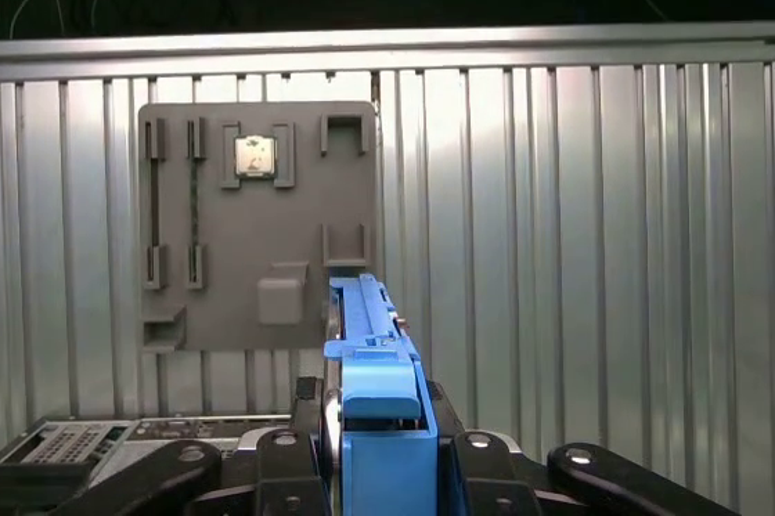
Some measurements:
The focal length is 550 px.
Say someone nudges the grey fixture plate at (x=255, y=226) straight toward the middle of the picture. Would it slide left or right?

right

Should someone behind the camera, looking the same way, grab the grey fixture plate at (x=255, y=226) with their right or left hand if they want to reach across their body?

right

